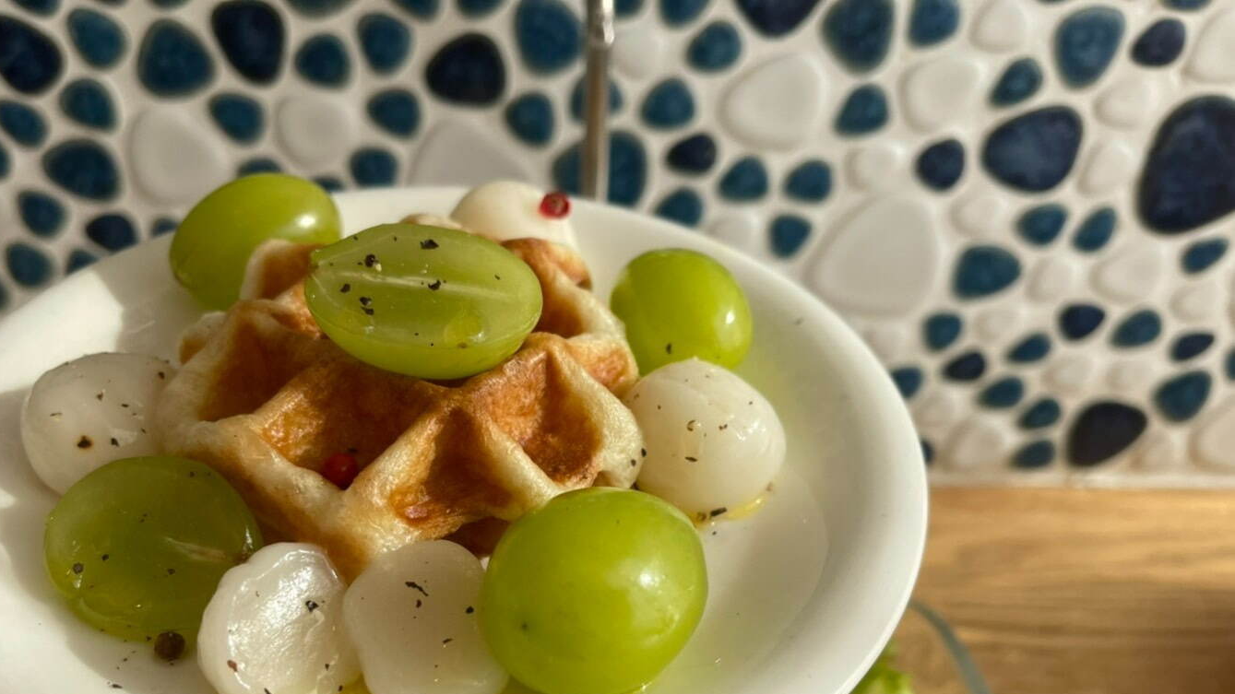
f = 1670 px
est. distance the mozzarella ball at pixel <278, 635> to the waffle at pixel <403, 421> - 40 mm.
the mozzarella ball at pixel <278, 635> depth value - 207 mm.
the white cheese ball at pixel <423, 632>–the green grape at pixel <424, 299> distance - 43 mm.
the white cheese ball at pixel <423, 632> distance to camera - 208 mm.
